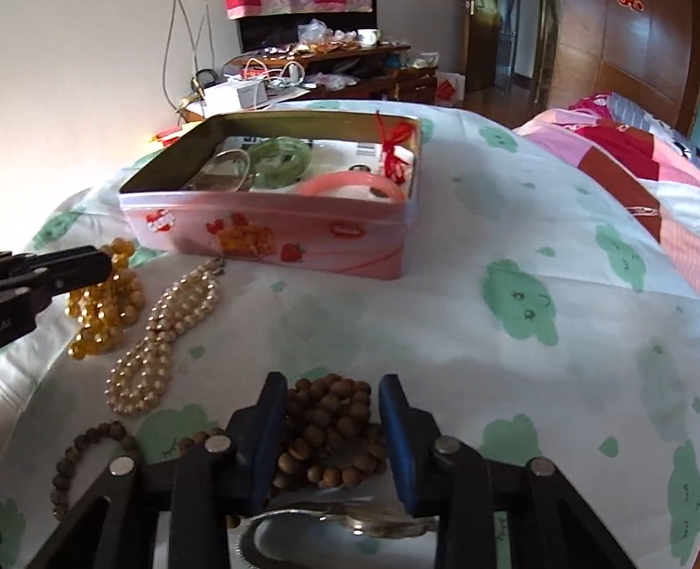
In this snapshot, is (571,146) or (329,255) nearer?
(329,255)

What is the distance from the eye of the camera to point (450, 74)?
223.8 centimetres

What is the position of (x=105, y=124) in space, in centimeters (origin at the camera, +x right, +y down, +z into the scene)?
(-101.1, -69.7, 96.5)

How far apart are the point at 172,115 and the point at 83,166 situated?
0.464 meters

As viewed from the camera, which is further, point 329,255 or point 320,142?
point 320,142

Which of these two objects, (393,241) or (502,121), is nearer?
(393,241)

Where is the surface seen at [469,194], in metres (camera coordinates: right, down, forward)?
(0.095, -0.071, 0.240)

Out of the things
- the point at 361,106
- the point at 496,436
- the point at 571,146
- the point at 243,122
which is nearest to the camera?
the point at 496,436

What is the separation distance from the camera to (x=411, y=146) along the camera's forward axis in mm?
259

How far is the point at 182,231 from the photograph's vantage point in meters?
0.184

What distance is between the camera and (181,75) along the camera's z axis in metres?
1.089

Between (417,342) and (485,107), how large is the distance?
3026mm

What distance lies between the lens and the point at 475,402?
0.128 meters

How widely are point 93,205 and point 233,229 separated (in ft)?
0.606

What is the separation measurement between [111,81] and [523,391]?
156.2cm

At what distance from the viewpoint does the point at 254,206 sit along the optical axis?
161 mm

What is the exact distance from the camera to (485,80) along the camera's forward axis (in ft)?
9.351

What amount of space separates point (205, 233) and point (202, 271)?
0.024 meters

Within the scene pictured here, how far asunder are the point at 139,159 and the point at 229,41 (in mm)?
1328

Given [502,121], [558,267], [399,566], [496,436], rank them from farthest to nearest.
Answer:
1. [502,121]
2. [558,267]
3. [496,436]
4. [399,566]

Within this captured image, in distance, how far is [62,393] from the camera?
0.118 metres

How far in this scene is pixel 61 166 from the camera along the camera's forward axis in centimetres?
90.2

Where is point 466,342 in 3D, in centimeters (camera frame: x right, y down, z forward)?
(5.7, 2.7, 15.0)
